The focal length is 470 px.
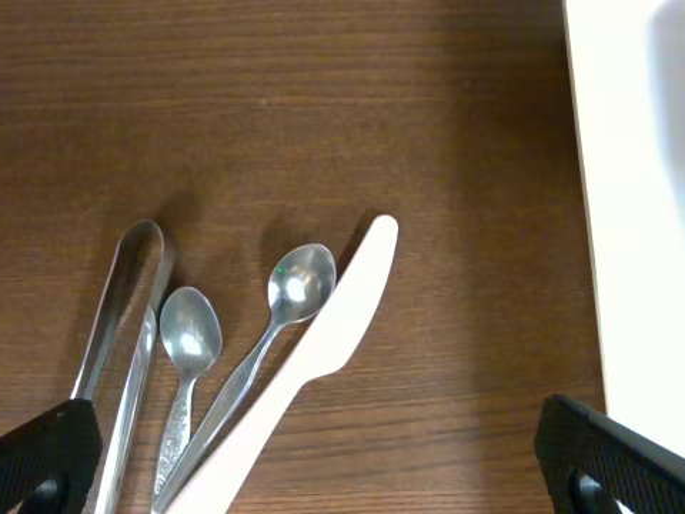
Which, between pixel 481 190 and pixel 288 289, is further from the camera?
pixel 481 190

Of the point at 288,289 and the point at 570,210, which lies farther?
the point at 570,210

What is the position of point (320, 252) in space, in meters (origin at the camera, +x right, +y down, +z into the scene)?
(-0.010, -0.002, 0.197)

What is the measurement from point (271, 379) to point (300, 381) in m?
0.013

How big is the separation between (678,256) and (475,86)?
0.395 feet

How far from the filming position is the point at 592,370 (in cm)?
21.3

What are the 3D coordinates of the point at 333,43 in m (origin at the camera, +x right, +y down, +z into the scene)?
(-0.005, -0.102, 0.222)

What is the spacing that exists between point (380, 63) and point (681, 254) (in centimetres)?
16.4

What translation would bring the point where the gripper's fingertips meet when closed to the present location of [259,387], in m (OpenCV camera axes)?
(-0.032, 0.025, 0.112)

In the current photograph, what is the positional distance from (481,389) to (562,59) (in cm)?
16.0

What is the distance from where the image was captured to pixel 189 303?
0.192 m

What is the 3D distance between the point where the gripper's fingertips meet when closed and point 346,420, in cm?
11.9

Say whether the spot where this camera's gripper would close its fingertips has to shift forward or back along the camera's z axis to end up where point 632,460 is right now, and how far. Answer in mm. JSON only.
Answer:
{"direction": "back", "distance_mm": 25}

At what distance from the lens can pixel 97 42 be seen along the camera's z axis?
22.0 centimetres

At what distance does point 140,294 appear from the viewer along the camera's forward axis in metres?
0.210

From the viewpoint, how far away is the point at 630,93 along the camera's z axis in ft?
0.726

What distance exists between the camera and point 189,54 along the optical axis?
0.722 feet

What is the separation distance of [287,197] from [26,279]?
0.129 m

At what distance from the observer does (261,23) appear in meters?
0.222

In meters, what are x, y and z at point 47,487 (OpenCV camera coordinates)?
(-0.051, 0.040, 0.077)

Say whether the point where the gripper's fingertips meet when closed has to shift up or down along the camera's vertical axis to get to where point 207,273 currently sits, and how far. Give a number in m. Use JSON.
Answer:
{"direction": "up", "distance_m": 0.026}

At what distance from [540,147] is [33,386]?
0.260 meters

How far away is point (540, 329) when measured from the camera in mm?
213

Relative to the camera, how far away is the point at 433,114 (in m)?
0.220
